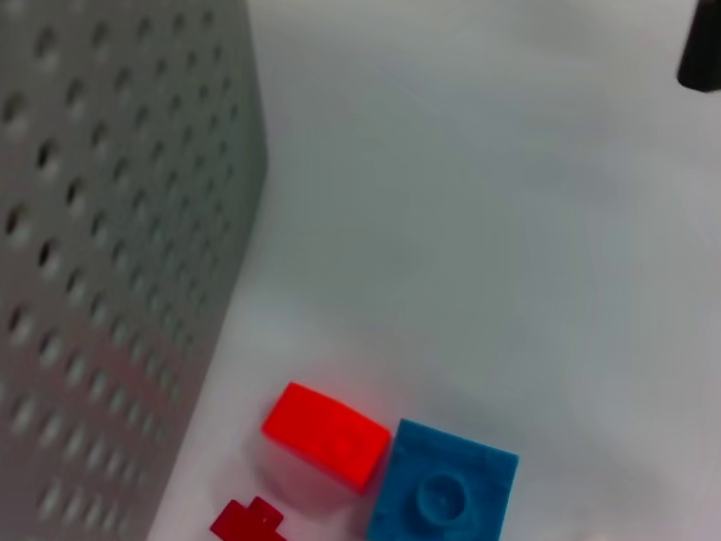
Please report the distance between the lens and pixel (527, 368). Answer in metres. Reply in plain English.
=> Its depth is about 0.217 meters.
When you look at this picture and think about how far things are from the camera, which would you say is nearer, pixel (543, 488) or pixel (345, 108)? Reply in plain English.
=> I'd say pixel (543, 488).
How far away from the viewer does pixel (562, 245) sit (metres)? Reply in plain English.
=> That's 0.231 meters.
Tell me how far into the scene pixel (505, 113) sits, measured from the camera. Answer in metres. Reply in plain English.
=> Roughly 0.249 meters from the viewpoint.
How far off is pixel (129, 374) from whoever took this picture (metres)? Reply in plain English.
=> That's 0.150 meters.
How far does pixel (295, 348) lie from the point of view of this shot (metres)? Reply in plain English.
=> Depth: 0.219 meters.
